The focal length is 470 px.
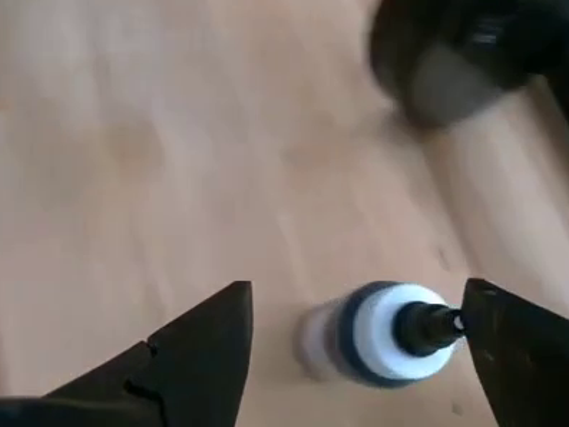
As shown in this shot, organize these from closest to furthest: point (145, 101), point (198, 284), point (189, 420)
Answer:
point (189, 420) < point (198, 284) < point (145, 101)

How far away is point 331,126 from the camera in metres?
0.25

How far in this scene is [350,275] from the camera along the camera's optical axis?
228 mm

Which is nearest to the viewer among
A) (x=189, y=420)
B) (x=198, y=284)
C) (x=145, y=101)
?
(x=189, y=420)

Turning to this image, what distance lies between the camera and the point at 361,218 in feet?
0.78

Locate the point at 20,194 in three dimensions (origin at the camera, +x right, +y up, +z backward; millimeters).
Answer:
(-126, 9, -232)

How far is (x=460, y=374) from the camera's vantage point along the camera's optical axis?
8.53 inches

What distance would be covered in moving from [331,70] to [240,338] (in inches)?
7.90

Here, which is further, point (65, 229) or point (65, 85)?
point (65, 85)

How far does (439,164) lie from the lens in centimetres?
24.7

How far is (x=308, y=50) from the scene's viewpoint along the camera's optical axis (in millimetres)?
263

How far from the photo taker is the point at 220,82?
0.26 m

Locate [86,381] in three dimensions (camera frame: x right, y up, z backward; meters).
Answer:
(-0.026, -0.023, -0.063)

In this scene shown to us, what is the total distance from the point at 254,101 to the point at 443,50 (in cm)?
10.4

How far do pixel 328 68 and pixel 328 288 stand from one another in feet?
0.41

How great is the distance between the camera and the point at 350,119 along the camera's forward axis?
0.25 metres

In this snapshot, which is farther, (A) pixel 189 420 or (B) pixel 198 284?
(B) pixel 198 284

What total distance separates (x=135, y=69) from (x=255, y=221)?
10.6 centimetres

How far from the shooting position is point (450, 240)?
236mm

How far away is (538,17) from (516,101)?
3.40 inches

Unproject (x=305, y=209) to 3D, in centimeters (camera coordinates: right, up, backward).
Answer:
(1.1, 0.2, -23.6)

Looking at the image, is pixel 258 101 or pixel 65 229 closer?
pixel 65 229

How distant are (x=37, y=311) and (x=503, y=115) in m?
0.26
